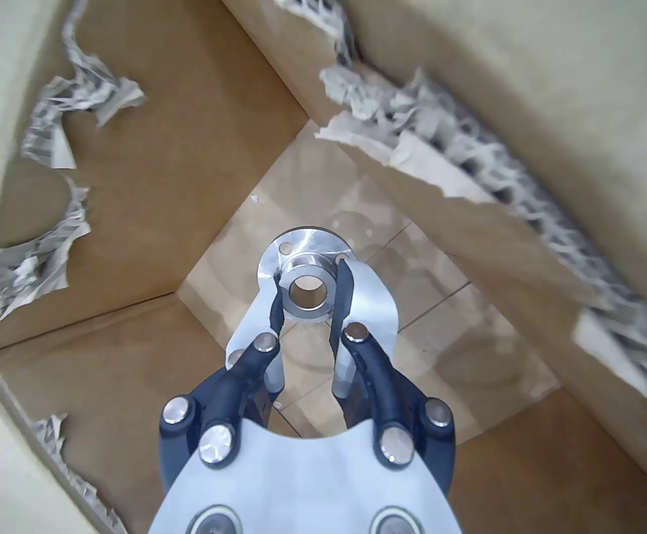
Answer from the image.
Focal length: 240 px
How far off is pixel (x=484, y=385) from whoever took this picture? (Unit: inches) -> Roughly 8 in.
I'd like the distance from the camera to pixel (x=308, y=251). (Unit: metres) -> About 0.13 m.
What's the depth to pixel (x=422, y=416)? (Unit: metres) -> 0.07 m.
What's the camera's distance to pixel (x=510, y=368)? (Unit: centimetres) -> Pixel (x=510, y=368) sits about 19 cm away.
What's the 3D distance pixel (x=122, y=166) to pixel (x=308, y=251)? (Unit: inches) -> It comes to 4 in.
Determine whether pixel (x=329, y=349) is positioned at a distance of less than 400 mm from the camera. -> yes
